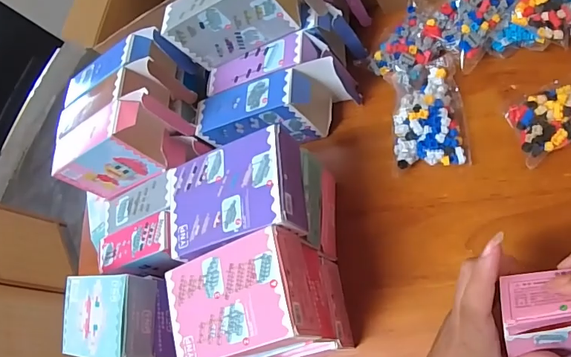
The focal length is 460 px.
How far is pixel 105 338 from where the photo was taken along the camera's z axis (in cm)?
39.0

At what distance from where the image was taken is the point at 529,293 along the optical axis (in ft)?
0.733

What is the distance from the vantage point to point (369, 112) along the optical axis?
18.19 inches

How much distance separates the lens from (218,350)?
316 millimetres

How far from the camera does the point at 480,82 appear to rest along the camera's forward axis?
1.338ft

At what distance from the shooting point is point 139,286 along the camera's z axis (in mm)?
410

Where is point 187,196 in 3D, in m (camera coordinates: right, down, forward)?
(-0.083, 0.012, 0.380)

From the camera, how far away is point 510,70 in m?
0.400

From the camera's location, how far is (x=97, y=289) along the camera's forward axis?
0.413m

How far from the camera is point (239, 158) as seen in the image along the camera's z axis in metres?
0.363
